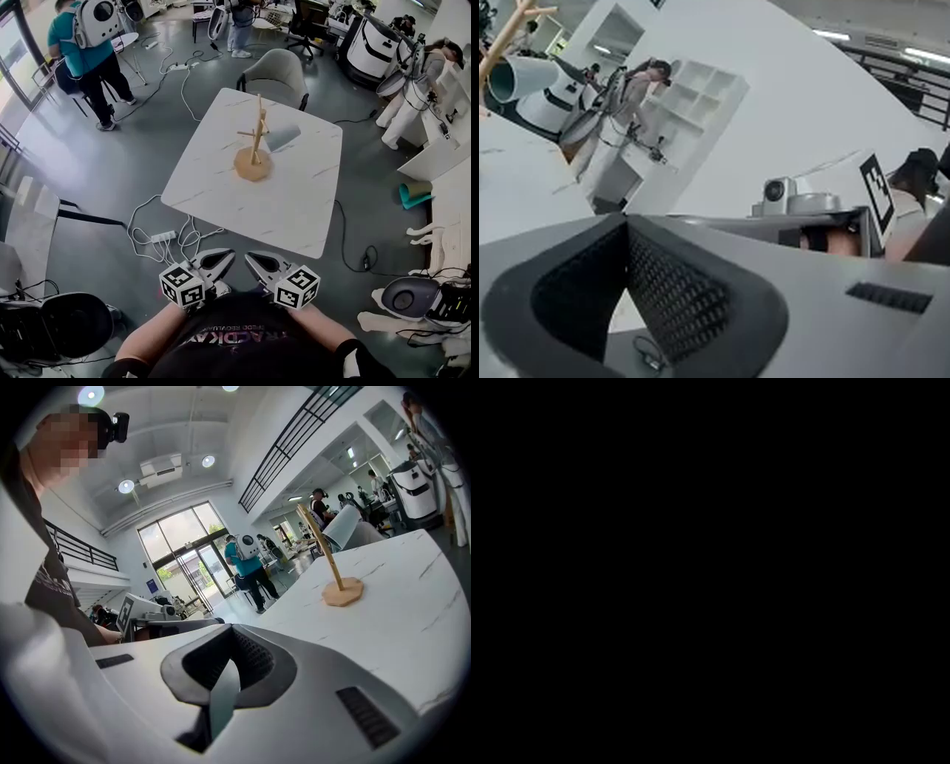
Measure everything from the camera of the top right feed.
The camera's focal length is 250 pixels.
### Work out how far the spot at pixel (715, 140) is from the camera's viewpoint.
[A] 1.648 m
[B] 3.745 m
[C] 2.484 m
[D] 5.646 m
C

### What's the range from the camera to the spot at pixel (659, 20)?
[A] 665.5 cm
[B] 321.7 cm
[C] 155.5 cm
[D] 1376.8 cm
B

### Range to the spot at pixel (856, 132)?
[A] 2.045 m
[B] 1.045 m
A

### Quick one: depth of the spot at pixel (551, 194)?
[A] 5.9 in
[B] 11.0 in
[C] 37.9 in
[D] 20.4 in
D

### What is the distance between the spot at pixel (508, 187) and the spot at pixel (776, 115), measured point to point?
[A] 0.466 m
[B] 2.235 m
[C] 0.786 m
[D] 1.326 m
B

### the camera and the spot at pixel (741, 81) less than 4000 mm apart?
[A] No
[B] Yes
B

